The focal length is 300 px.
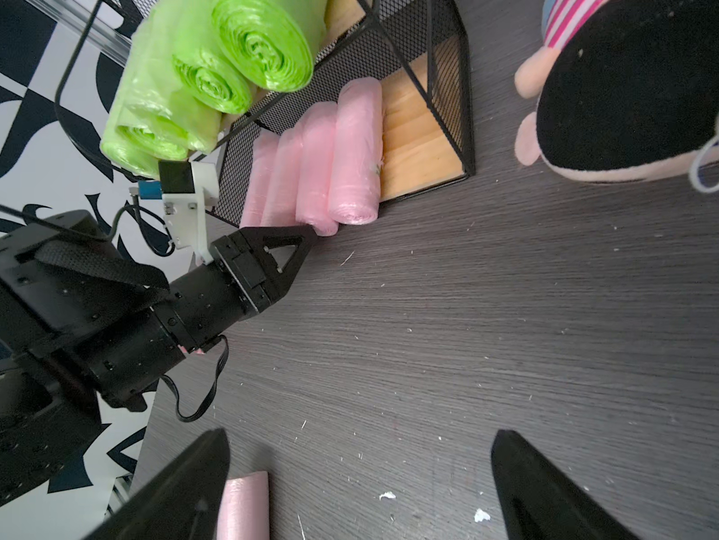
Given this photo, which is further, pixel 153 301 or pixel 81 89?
pixel 81 89

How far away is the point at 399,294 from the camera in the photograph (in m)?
0.290

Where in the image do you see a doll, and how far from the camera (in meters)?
(673, 84), 0.128 meters

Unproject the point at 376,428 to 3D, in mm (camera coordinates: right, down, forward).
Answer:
(15, 131, 266)

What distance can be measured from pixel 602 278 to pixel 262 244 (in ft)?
0.850

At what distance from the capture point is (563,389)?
190 mm

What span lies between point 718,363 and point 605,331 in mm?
47

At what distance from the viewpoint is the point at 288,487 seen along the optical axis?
0.313 meters

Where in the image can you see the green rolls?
(229, 70)

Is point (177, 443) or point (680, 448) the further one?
point (177, 443)

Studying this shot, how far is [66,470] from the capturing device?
532 mm

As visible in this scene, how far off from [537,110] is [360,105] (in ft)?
0.577

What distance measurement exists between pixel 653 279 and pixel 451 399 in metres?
0.148

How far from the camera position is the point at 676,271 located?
172 mm

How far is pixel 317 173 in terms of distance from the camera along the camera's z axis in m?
0.325

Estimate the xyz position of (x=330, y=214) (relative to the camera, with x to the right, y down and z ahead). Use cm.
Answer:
(-3.0, -5.3, 31.2)

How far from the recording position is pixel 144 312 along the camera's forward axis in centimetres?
22.2

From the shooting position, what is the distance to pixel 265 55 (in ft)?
0.507

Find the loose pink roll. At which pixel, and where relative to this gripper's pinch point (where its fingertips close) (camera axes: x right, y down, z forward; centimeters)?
[243, 505], offset (-11.6, 16.5, 20.3)

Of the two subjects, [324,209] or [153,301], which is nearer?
[153,301]
